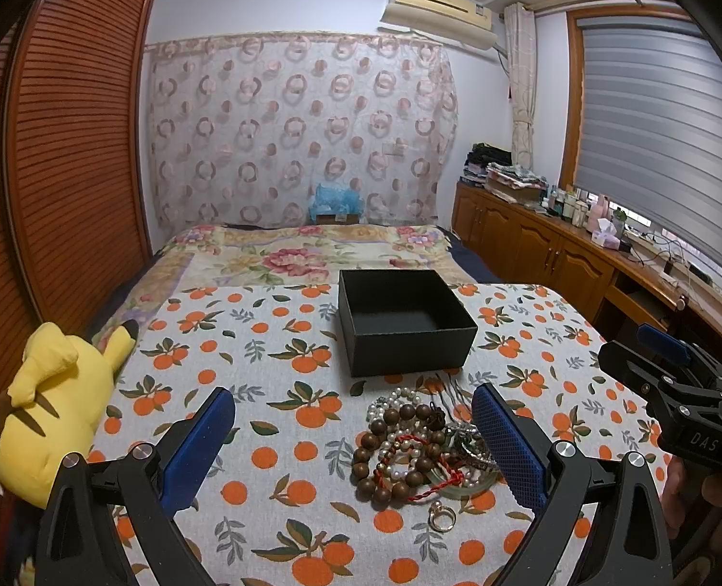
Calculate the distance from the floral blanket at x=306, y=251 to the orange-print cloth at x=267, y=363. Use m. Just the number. 1.03
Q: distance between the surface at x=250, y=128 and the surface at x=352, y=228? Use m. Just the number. 1.11
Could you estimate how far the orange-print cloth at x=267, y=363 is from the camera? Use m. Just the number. 0.29
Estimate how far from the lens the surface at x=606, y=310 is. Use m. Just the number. 1.05
